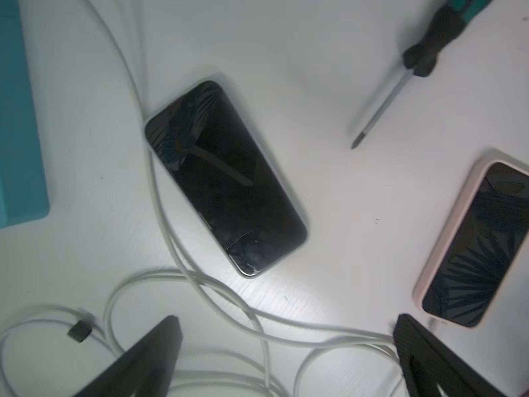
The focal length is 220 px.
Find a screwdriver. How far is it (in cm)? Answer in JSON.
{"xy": [451, 18], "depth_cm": 15.9}
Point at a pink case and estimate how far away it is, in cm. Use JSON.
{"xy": [480, 168], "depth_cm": 20.2}
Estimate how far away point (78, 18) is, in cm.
16.1
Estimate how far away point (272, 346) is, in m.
0.220
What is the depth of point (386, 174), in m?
0.198
